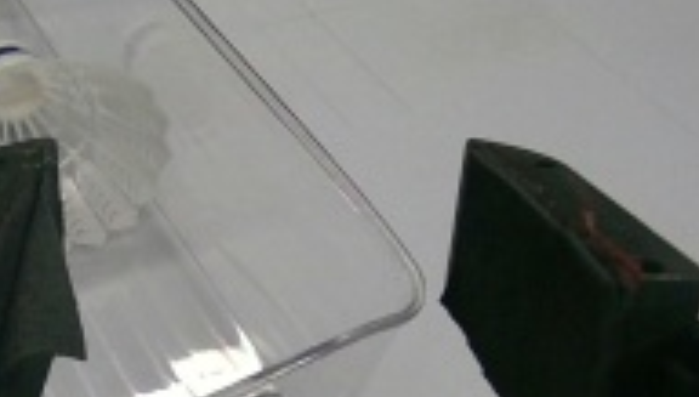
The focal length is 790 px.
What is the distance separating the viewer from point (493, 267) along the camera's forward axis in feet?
0.338

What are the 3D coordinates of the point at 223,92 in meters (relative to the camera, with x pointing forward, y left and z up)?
(0.211, 0.034, 0.028)

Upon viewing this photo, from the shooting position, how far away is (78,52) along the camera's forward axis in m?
0.305

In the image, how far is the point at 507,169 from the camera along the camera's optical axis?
104 millimetres

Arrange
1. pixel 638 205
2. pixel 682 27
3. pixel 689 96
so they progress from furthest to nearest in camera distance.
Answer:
pixel 682 27
pixel 689 96
pixel 638 205

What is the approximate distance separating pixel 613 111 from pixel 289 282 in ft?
0.637

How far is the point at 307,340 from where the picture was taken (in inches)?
9.57

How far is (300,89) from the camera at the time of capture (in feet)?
1.084

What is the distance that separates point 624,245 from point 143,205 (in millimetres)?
198

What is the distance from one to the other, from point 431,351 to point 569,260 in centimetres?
17.1

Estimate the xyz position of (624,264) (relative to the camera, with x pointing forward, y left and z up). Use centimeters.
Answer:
(8.4, -2.7, -0.7)

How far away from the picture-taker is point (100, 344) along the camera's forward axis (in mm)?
219

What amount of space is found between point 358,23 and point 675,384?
311mm

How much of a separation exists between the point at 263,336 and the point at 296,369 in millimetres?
98

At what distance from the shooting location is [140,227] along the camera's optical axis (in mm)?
254

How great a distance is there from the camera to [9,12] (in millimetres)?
314

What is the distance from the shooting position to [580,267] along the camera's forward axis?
0.087 meters

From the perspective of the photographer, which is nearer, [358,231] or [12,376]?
[12,376]

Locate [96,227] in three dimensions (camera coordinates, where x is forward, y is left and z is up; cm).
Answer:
(24.3, 8.1, -0.9)

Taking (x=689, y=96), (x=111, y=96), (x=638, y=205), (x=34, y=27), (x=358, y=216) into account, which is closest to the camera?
(x=358, y=216)

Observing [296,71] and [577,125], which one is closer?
[296,71]

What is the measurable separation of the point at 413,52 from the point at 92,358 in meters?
0.214

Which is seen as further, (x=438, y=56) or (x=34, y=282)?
(x=438, y=56)
